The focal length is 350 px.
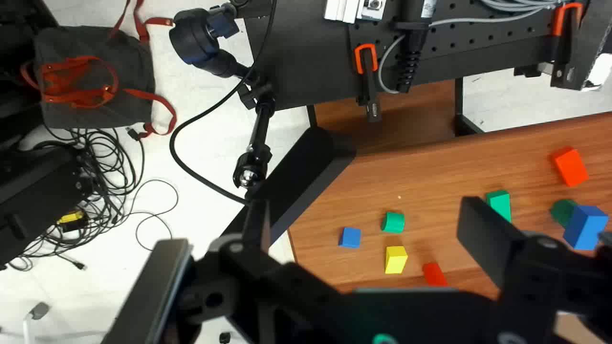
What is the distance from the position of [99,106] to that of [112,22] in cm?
30.1

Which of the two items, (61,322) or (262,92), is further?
(61,322)

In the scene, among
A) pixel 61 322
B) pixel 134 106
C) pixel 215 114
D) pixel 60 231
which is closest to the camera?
pixel 134 106

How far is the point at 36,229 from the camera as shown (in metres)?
1.215

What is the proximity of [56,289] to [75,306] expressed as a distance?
14.2cm

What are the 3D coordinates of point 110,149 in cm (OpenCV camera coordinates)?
(-78.5, -9.1, 140.4)

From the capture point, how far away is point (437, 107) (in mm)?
1245

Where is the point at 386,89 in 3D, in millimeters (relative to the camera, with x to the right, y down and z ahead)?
(119, -124, 523)

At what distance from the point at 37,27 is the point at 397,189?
1.242 metres

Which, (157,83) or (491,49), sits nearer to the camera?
(491,49)

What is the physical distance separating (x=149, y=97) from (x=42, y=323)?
5.167 feet

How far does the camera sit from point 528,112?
4.408ft

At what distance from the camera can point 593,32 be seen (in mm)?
487

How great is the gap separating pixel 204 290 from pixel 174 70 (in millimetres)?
1313

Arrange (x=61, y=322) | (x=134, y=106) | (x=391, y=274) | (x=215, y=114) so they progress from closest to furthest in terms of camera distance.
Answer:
(x=391, y=274) → (x=134, y=106) → (x=215, y=114) → (x=61, y=322)

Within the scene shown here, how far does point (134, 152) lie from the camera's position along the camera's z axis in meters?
1.418

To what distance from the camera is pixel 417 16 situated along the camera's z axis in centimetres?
45.6

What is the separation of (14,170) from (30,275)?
91.0 centimetres

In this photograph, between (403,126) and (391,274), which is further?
(403,126)

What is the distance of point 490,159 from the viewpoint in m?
0.539

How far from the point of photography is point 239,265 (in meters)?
0.103

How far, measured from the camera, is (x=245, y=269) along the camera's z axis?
0.328 ft

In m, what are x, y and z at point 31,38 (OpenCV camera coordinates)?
(-0.862, -0.420, 1.102)
